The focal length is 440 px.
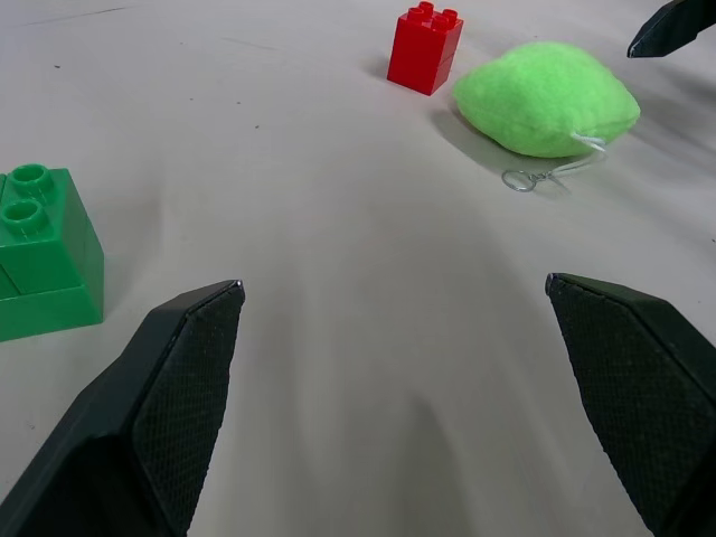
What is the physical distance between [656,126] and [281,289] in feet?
0.888

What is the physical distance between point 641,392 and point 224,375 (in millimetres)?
74

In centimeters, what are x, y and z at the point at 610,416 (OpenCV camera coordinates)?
(4.5, 2.7, 7.8)

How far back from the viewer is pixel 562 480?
0.121 m

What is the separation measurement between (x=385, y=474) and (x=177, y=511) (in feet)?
0.215

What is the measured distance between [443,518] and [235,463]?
0.055 metres

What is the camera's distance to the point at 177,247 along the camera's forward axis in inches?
6.43

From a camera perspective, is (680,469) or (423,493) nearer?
(680,469)

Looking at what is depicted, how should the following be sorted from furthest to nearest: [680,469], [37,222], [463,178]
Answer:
1. [463,178]
2. [37,222]
3. [680,469]

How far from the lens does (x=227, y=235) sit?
17.0 cm

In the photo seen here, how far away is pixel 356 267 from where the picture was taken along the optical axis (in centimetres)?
16.7

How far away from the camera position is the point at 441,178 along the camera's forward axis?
0.215 meters

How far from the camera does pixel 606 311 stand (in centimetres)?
7.9

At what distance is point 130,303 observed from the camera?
146mm

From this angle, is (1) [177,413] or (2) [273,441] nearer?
(1) [177,413]

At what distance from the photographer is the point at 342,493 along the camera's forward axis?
0.370ft

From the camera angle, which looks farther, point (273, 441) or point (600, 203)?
point (600, 203)

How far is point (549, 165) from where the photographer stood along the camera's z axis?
0.238 meters

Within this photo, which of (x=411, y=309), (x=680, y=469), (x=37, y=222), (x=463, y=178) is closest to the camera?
(x=680, y=469)

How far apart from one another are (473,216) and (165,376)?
162mm

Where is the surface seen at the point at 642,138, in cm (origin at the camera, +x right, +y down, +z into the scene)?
(17.5, -8.0, 26.9)

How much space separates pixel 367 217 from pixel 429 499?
0.363ft

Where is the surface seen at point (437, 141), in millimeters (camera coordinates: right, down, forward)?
(43, -68, 237)
